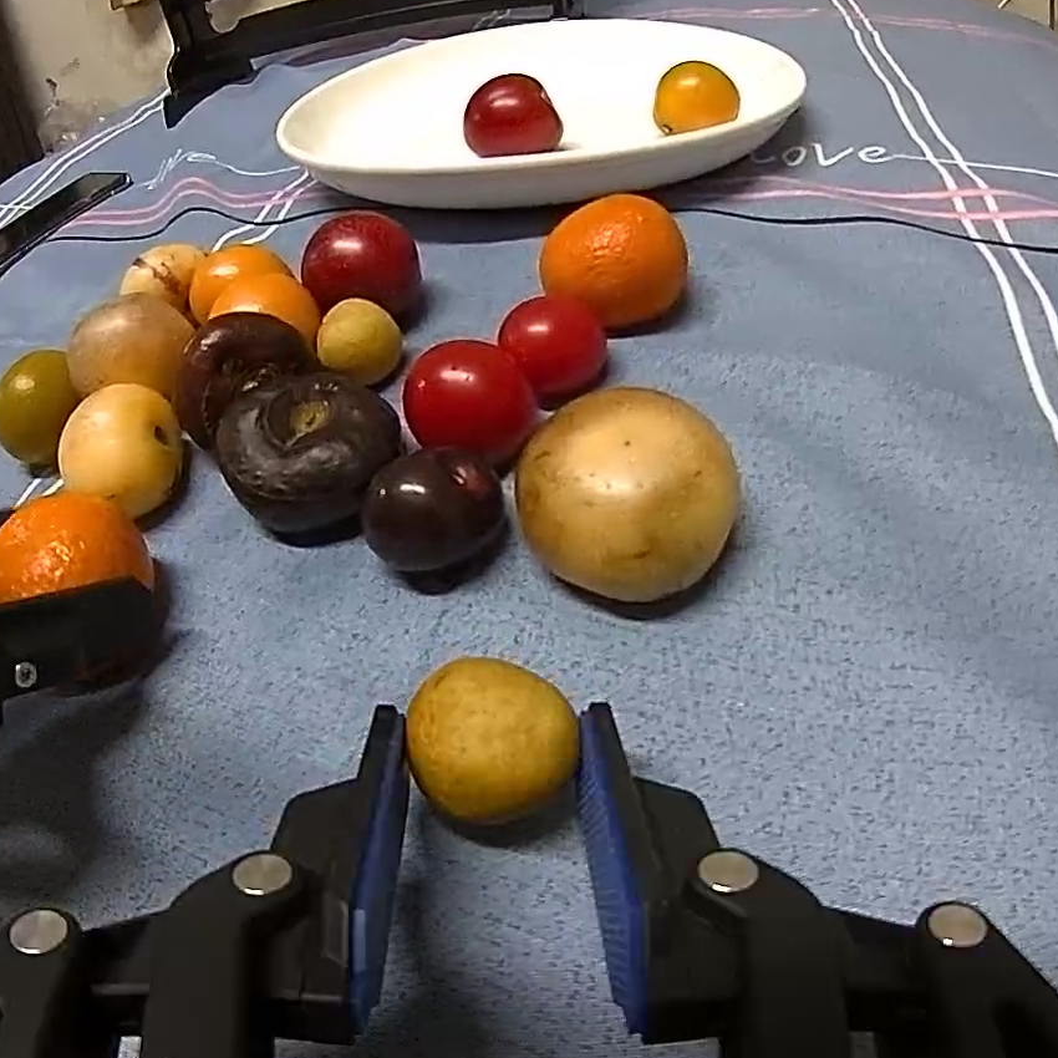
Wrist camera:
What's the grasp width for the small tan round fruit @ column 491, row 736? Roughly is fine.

3 cm.

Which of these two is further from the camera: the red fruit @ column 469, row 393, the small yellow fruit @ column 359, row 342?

The small yellow fruit.

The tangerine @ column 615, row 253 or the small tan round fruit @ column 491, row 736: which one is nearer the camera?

The small tan round fruit.

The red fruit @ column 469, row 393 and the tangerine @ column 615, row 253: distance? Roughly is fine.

7 cm.

